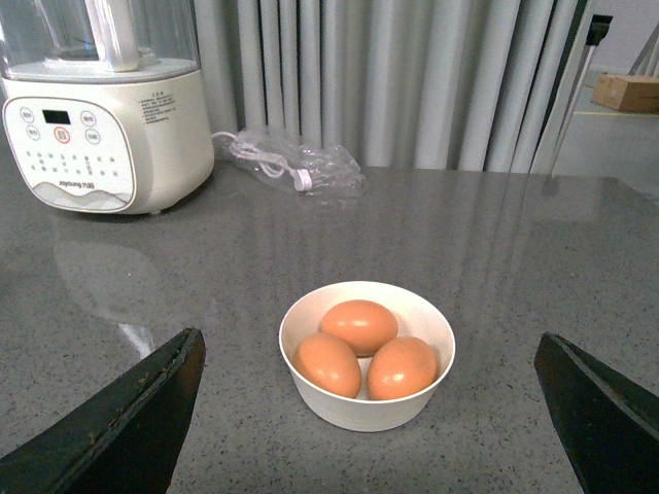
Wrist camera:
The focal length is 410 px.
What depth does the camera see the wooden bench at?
The camera can't see the wooden bench from here.
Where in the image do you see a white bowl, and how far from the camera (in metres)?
(368, 413), 0.24 m
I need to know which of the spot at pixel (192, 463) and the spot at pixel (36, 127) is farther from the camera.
the spot at pixel (36, 127)
